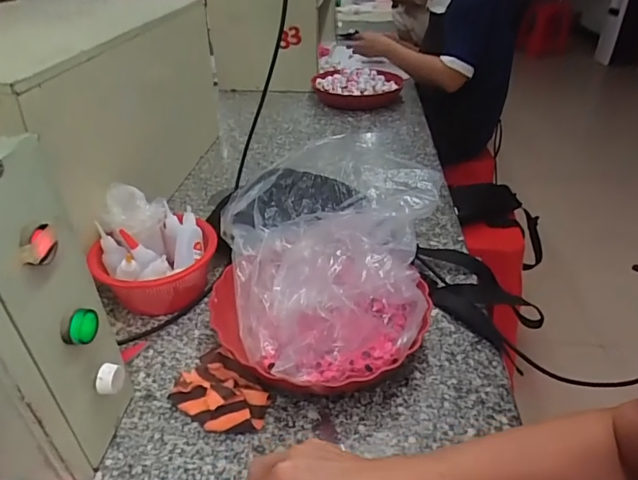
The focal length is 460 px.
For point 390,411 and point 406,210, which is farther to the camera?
point 406,210

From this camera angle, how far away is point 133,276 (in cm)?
53.4

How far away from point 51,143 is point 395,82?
0.944 metres

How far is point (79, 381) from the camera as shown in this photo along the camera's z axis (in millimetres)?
390

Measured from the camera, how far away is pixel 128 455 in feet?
1.405

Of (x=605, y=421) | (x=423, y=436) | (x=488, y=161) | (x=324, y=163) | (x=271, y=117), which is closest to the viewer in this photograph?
(x=605, y=421)

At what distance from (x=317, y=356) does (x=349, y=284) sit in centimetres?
9.1

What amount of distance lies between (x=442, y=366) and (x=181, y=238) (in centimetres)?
35.5

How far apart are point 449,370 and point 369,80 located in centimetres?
92.3

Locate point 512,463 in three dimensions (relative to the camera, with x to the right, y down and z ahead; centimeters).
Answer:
(14.4, 16.6, 34.4)

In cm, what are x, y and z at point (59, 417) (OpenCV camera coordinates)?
(-19.9, 13.6, 35.6)

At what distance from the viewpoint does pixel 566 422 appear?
0.375 metres

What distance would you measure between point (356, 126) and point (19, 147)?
2.933 feet

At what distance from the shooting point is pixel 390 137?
1046mm

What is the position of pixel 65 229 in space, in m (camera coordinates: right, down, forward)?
(-0.192, -0.008, 0.350)

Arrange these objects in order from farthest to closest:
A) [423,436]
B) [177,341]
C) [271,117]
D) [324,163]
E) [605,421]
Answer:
[271,117] → [324,163] → [177,341] → [423,436] → [605,421]

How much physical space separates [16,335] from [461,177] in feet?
4.803

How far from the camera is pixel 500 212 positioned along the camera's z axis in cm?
121.8

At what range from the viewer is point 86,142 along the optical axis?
1281 mm

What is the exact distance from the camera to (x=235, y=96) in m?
1.316

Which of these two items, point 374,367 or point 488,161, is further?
point 488,161

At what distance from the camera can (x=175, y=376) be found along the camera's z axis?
500 mm
